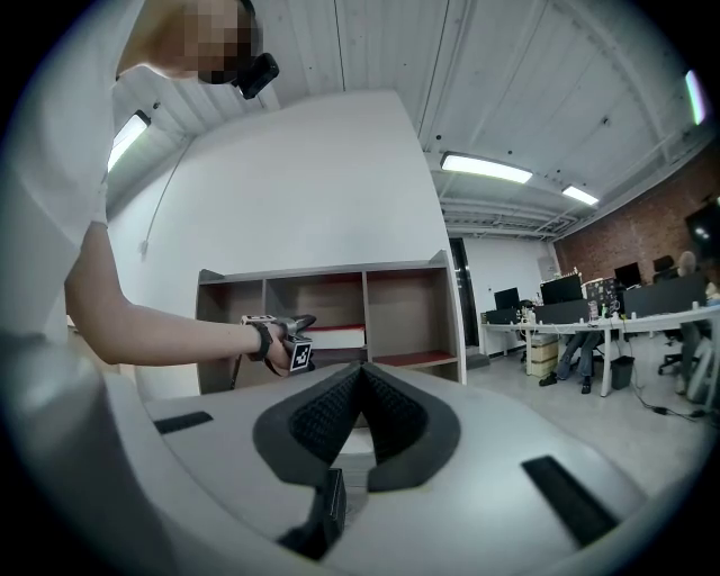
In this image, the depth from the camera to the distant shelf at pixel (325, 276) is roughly fifty-one centimetres.
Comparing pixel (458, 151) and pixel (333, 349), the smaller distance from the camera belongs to pixel (333, 349).
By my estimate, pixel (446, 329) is fifty centimetres from the camera.
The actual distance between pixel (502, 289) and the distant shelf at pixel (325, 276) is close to four hundred twenty-nine centimetres.
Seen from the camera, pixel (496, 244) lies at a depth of three hundred forty-seven centimetres.
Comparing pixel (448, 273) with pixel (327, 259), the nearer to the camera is pixel (448, 273).
